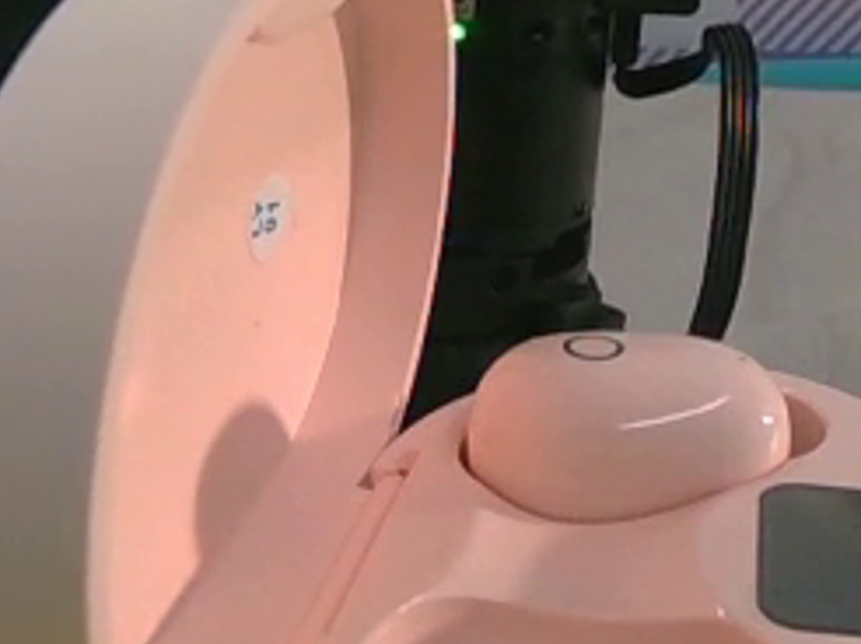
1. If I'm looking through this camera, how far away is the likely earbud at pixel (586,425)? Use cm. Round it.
Its depth is about 8 cm.
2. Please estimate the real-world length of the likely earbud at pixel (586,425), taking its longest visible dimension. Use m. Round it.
Approximately 0.02 m.
